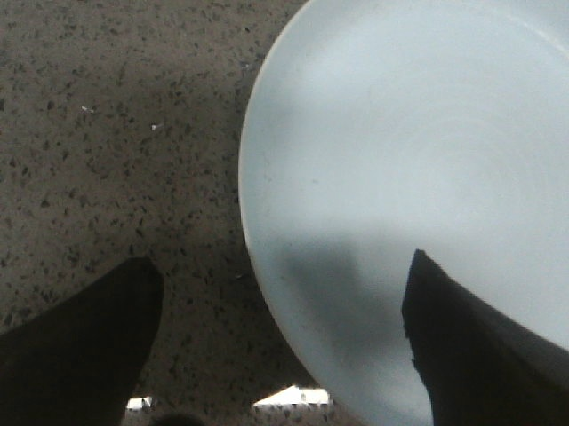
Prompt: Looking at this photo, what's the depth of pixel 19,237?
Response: 14.9 cm.

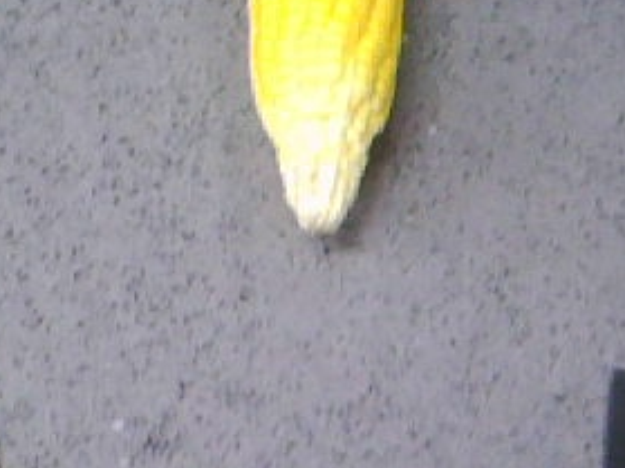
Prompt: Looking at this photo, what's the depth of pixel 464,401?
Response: 29.0 cm.

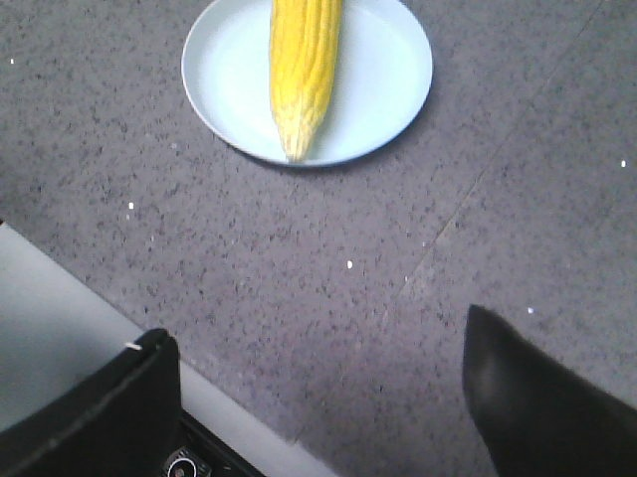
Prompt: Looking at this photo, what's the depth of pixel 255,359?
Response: 29.5 cm.

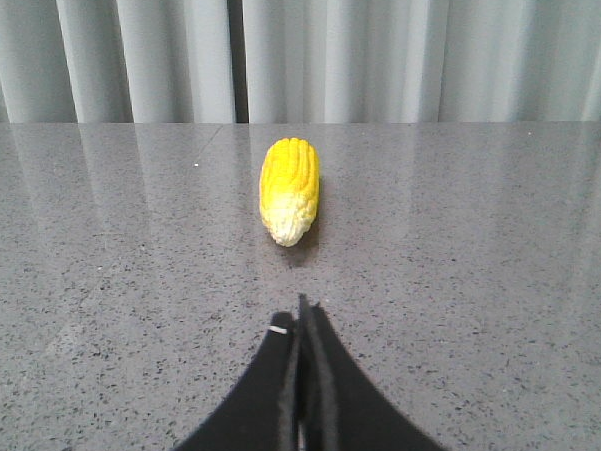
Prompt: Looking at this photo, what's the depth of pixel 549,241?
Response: 36.7 cm.

